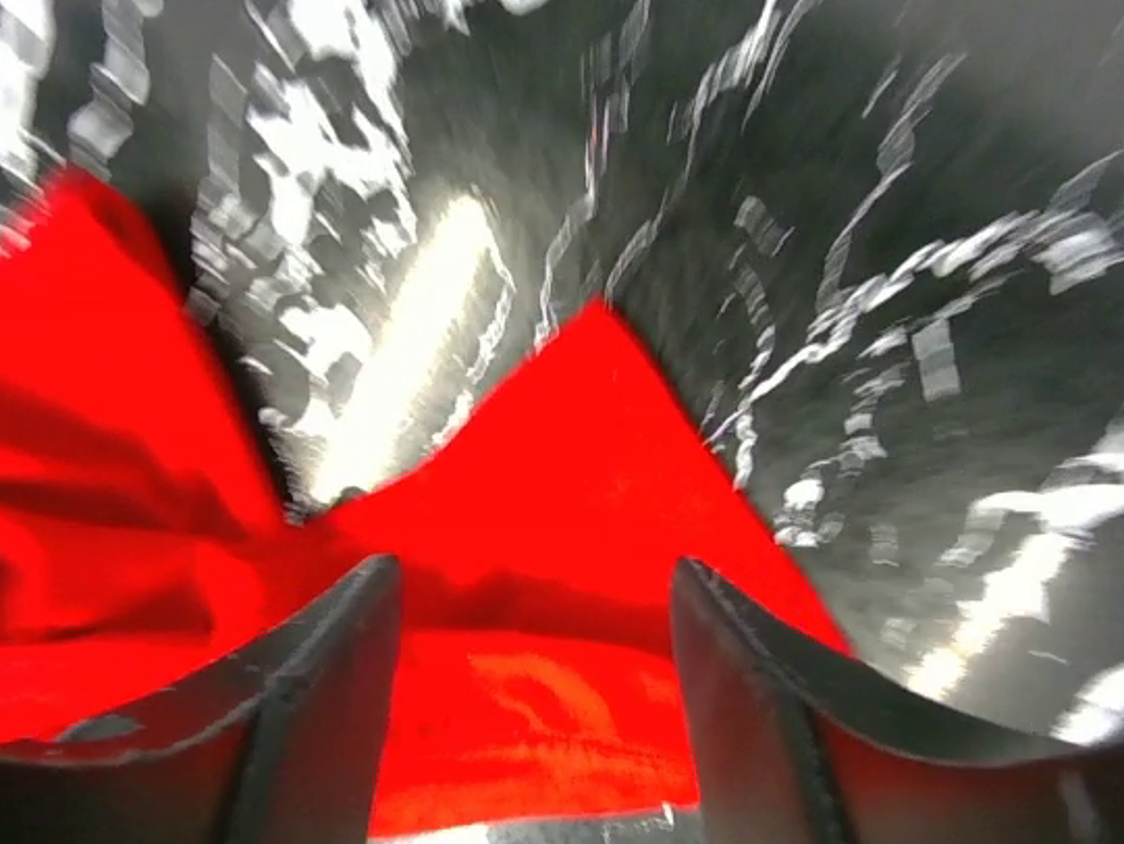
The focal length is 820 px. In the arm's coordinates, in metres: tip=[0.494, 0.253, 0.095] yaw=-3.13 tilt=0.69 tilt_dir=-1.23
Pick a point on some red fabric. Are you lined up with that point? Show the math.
Red fabric: pixel (79, 537)
Going straight down, the gripper lands at: (607, 481)
Error right in the image ≈ -0.138 m
Error up in the image ≈ -0.013 m
Image right, in the arm's axes = (cos(yaw), sin(yaw)) = (cos(-3.13), sin(-3.13)) = (-1.000, -0.012)
Image up, in the arm's axes = (-sin(yaw), cos(yaw)) = (0.012, -1.000)
Move = error right · image right + error up · image up = -0.138 · (-1.000, -0.012) + (-0.013) · (0.012, -1.000) = (0.138, 0.015) m
Goal = tip + move = (0.494, 0.253) + (0.138, 0.015) = (0.632, 0.268) m
Length of the move = √(0.138² + 0.015²) = 0.139 m
Lined up (within 0.02 m)? 0.139 ≥ 0.02, so no
